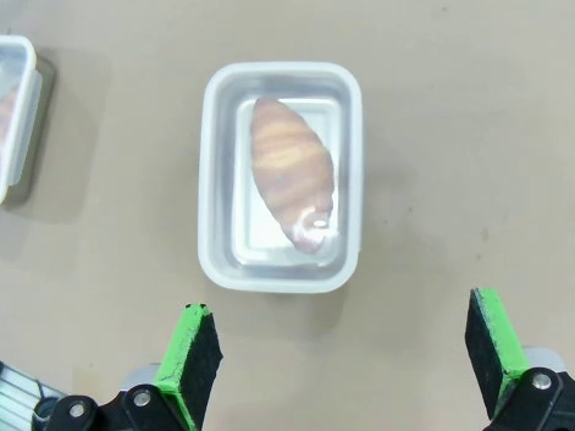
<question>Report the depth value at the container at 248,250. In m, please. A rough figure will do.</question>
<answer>0.42 meters</answer>
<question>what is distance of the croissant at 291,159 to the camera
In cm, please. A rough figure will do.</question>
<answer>38 centimeters</answer>
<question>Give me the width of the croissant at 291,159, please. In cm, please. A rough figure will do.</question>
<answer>7 centimeters</answer>
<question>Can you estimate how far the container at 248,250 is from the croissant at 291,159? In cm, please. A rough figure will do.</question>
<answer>10 centimeters</answer>
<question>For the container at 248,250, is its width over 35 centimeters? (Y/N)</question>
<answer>N</answer>
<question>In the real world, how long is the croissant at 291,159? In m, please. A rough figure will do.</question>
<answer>0.12 meters</answer>
